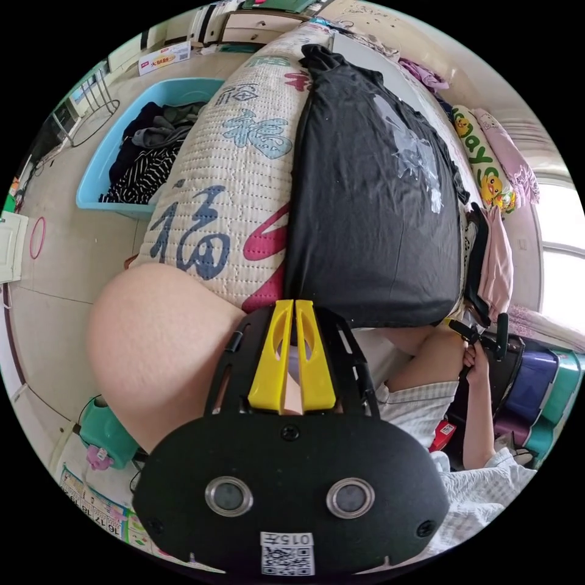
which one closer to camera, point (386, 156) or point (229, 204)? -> Point (229, 204) is closer to the camera.
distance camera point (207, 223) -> Close to 139 mm.
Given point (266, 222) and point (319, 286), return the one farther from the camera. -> Point (319, 286) is further away.
